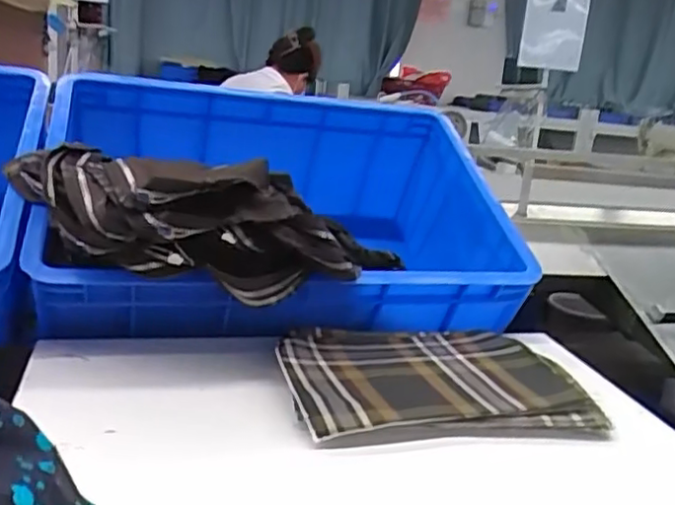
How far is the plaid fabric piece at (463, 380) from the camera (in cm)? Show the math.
Endpoints: (289, 389), (584, 389)
Real size ≈ 26.7 cm
Apparent size = 584 - 289 = 295 px
Focal length ≈ 640 px
Depth = focal length * real size / apparent size = 640 * 26.7 / 295 = 57.9 cm
